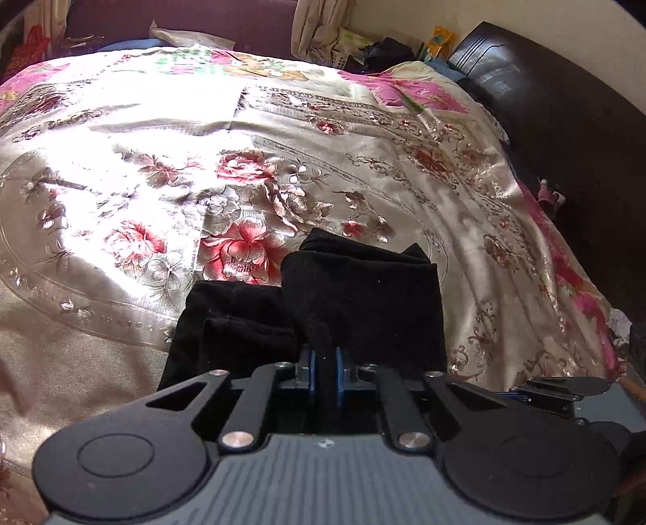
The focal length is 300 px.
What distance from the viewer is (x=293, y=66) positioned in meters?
0.872

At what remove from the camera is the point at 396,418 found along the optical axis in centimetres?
6.4

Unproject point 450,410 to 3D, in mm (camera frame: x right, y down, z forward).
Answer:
(33, 34, 67)

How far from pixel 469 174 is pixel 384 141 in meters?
0.260

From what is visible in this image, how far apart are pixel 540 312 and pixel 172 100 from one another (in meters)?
0.821

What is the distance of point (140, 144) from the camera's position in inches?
14.53

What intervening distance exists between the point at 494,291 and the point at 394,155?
37.4 centimetres

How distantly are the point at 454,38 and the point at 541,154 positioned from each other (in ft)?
3.040

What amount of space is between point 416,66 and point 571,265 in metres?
1.080

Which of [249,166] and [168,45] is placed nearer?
[249,166]

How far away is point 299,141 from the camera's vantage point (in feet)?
1.695

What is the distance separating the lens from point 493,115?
95.6cm

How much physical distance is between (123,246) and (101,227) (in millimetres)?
44

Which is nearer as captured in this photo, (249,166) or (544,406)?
(544,406)

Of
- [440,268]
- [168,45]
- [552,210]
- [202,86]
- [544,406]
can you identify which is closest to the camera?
[544,406]

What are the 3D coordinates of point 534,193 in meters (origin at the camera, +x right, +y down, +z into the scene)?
(0.605, -0.249, 0.683)

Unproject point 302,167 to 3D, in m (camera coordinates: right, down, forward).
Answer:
(-0.035, -0.179, 0.454)

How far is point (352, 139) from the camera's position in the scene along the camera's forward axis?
60.1 centimetres

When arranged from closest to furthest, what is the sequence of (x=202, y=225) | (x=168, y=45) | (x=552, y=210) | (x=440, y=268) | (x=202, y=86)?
1. (x=202, y=225)
2. (x=440, y=268)
3. (x=202, y=86)
4. (x=552, y=210)
5. (x=168, y=45)

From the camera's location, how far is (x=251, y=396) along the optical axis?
0.079 m

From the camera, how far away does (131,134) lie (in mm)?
376

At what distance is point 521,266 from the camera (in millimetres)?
490

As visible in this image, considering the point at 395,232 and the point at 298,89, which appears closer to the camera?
the point at 395,232
